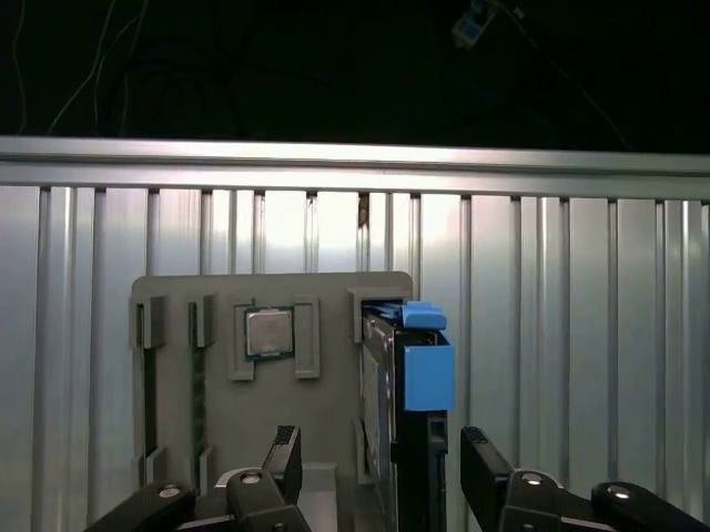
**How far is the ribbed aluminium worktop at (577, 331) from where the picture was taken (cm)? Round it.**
About 35 cm

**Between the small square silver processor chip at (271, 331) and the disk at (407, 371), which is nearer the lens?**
The disk

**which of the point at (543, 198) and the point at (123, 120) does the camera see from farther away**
The point at (123, 120)

